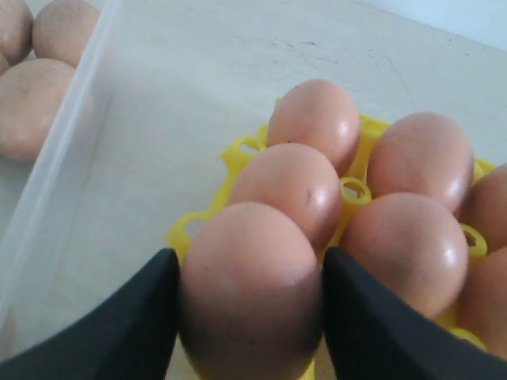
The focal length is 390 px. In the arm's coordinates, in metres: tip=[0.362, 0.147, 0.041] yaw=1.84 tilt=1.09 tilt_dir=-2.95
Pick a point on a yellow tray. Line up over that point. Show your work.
Yellow tray: pixel (367, 138)
Spot straight below the gripper: (250, 276)
Offset right in the image ≈ 0.047 m
Offset up in the image ≈ 0.061 m
Image right, in the arm's axes = (cos(yaw), sin(yaw)) = (cos(1.84), sin(1.84)) = (-0.266, 0.964)
Image up, in the arm's axes = (-sin(yaw), cos(yaw)) = (-0.964, -0.266)
Move = offset right · image right + offset up · image up = 0.047 · (-0.266, 0.964) + 0.061 · (-0.964, -0.266) = (-0.071, 0.029) m
New position = tip + move = (0.362, 0.147) + (-0.071, 0.029) = (0.291, 0.176) m
Distance to move = √((-0.071)² + 0.029²) = 0.077 m
Lined up before the move (within 0.02 m)? 0.077 ≥ 0.02, so no
